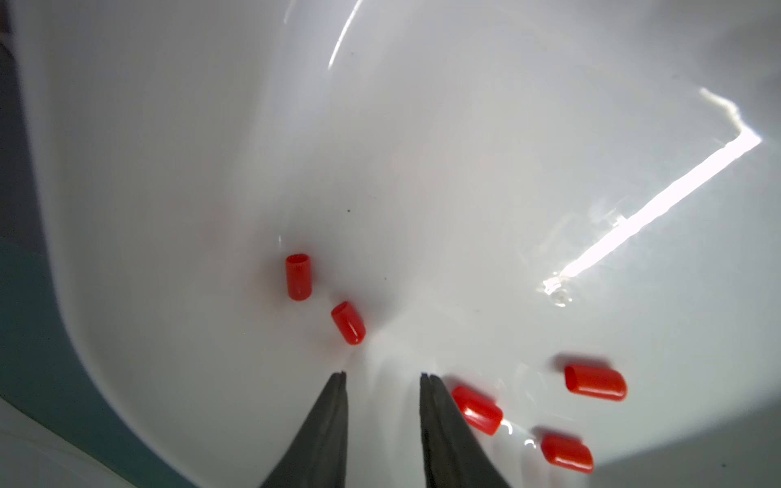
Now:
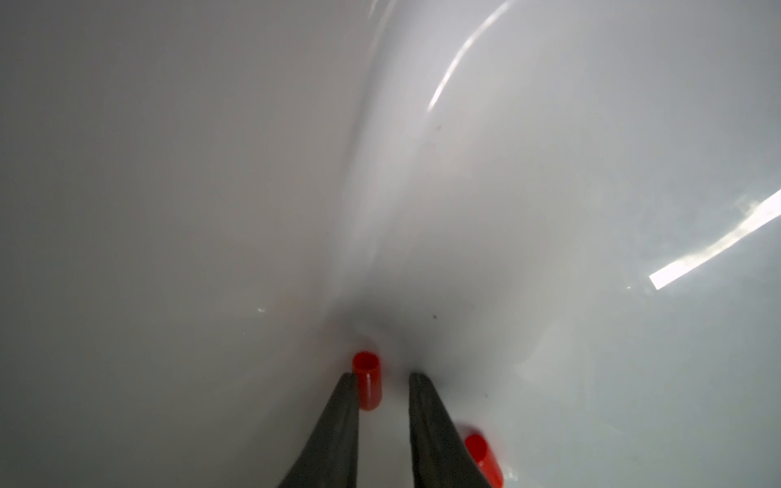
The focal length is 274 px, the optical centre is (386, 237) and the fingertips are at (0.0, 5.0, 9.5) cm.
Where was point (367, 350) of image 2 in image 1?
[298, 252]
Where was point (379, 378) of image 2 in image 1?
[309, 272]
